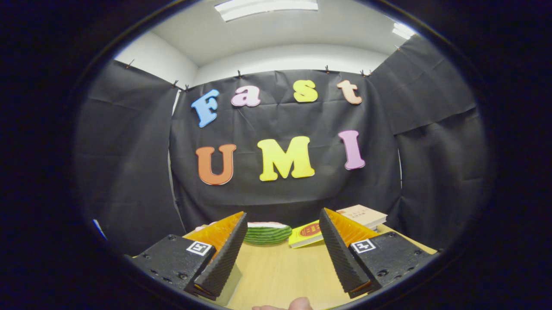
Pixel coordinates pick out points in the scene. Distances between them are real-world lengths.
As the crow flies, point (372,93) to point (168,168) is 1.874 m.
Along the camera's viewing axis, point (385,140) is 0.851 m out.
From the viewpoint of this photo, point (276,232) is 0.574 m away.
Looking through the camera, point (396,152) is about 0.828 m away.
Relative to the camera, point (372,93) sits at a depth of 0.889 m.
